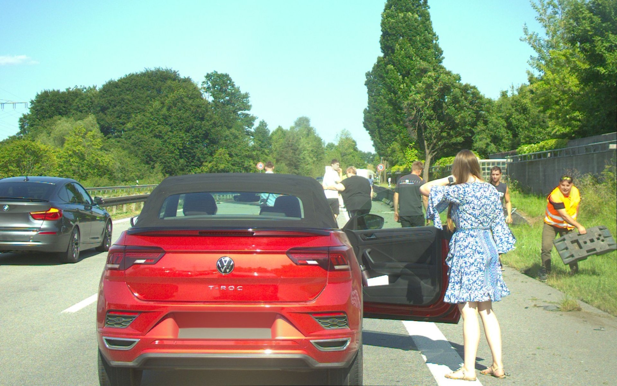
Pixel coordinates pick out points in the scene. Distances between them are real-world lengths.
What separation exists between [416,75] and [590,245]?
4848 centimetres

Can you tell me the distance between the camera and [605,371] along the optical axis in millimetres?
8780

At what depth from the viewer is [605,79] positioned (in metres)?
31.4

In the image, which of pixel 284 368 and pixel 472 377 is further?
pixel 472 377

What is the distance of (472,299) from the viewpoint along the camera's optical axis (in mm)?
8050

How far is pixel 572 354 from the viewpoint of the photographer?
9548mm

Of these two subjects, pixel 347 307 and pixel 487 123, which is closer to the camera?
pixel 347 307

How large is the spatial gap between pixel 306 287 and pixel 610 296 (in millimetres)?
7742

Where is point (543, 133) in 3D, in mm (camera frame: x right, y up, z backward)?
(9848, 2306, -45778)

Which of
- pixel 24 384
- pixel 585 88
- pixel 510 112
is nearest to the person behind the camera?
pixel 24 384

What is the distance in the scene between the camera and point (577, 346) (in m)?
9.93

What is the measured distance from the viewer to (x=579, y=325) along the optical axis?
11421 millimetres

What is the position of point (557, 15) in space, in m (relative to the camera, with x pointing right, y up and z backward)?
(9.90, 6.78, -43.35)

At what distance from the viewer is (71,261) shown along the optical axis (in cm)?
1898

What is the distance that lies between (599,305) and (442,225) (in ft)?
19.2

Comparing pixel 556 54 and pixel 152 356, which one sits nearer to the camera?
pixel 152 356

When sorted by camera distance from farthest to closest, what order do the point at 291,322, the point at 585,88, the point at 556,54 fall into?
1. the point at 556,54
2. the point at 585,88
3. the point at 291,322

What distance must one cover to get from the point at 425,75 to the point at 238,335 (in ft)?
189

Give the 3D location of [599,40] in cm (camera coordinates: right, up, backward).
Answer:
(836, 422, -3146)

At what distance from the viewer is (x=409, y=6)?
6446 cm

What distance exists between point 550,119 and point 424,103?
30.5ft

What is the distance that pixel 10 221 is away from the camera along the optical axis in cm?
1785

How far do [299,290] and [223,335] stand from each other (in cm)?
55
